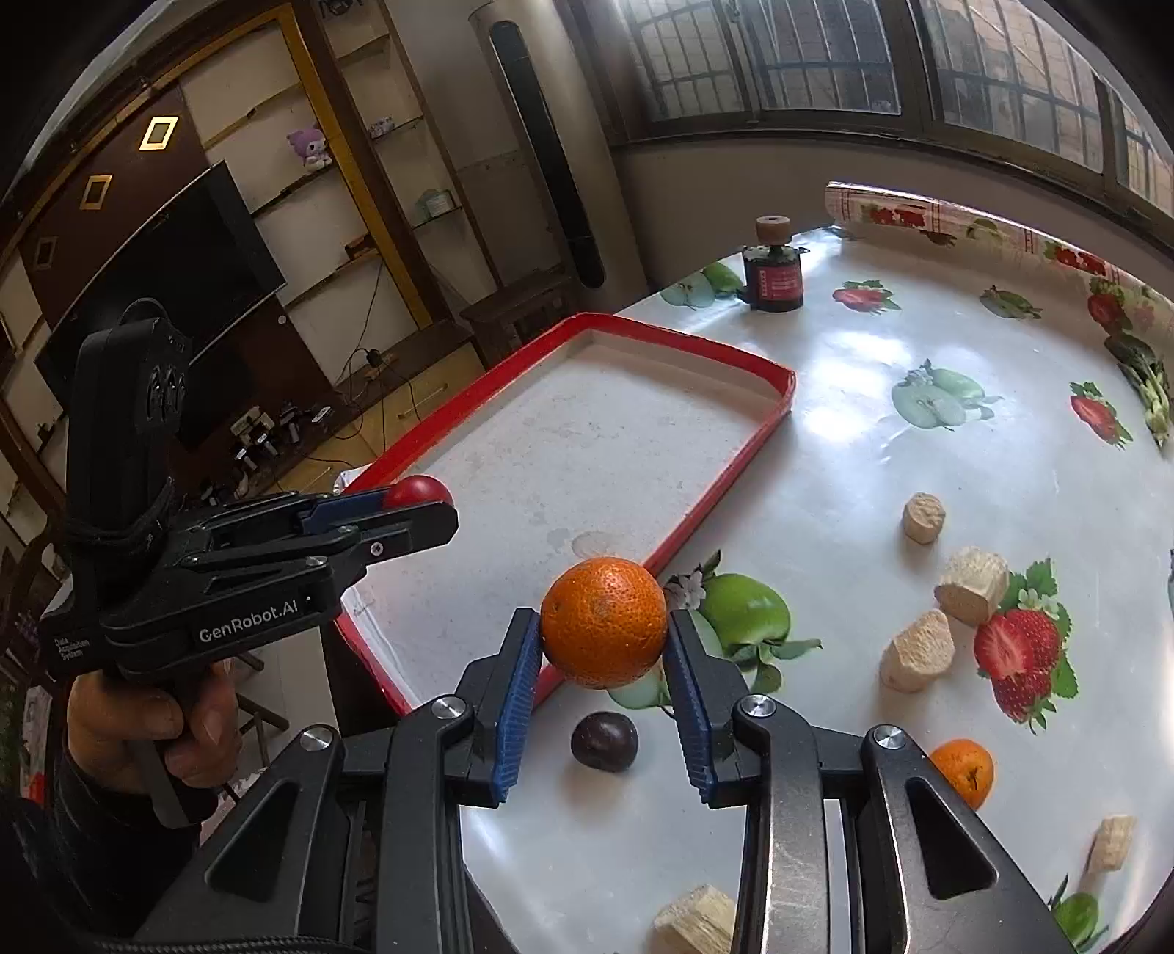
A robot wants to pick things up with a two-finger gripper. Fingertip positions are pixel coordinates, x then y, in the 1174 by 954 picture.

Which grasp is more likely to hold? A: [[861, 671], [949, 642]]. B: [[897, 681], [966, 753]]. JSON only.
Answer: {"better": "A", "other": "finger_hits_object"}

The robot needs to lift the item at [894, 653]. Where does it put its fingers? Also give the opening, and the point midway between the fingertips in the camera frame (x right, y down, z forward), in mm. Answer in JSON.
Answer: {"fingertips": [[874, 630], [947, 700]], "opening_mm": 50, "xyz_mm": [137, 70, 154]}

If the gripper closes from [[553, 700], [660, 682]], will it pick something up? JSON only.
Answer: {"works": false, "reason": "misses"}

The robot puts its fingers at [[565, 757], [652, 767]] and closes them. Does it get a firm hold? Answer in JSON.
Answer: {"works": true}

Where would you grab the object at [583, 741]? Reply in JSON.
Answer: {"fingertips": [[575, 787], [645, 703]]}

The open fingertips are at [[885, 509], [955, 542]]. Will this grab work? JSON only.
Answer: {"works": true}

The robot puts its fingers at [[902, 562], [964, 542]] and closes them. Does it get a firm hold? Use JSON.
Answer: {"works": false, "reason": "slips"}

